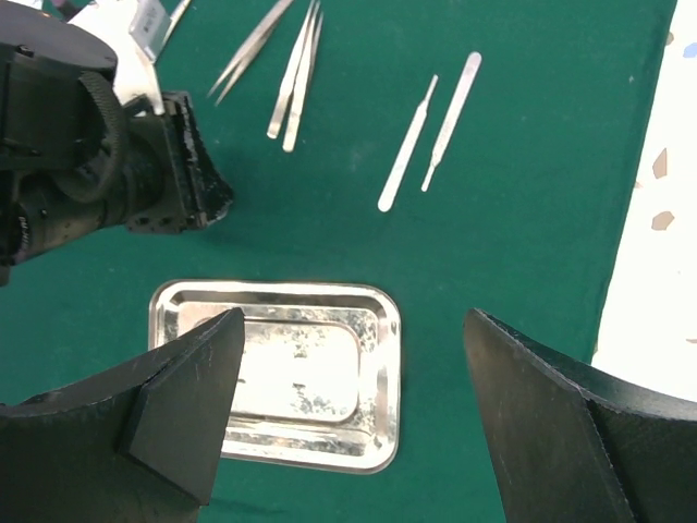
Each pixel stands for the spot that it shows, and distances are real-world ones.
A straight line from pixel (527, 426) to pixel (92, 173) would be 0.244 meters long.
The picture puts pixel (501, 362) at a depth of 0.110 meters.
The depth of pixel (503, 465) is 0.109 meters.
